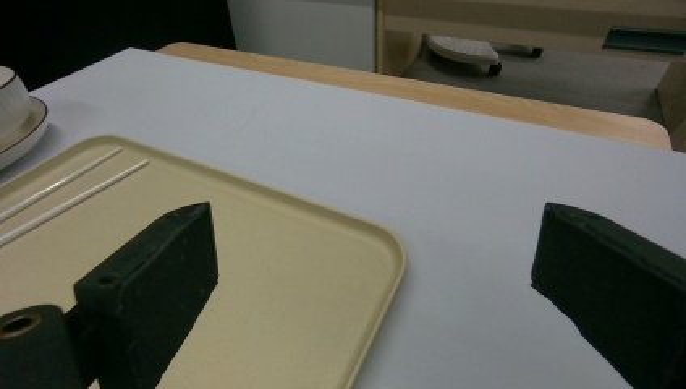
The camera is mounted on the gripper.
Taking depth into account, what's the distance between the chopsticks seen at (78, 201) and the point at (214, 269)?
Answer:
31.4 cm
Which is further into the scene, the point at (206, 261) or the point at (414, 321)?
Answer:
the point at (414, 321)
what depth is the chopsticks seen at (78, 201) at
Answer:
32.3 cm
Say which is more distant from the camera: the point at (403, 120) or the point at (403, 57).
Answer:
the point at (403, 57)
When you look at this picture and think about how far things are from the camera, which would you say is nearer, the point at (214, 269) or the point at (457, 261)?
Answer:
the point at (214, 269)
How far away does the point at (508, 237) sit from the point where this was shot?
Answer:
26.8 cm
